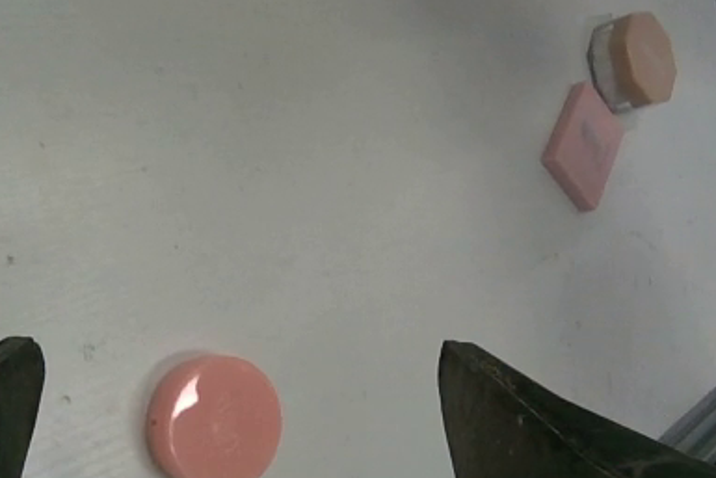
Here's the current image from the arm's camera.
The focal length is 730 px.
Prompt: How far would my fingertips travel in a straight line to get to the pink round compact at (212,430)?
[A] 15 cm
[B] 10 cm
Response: [A]

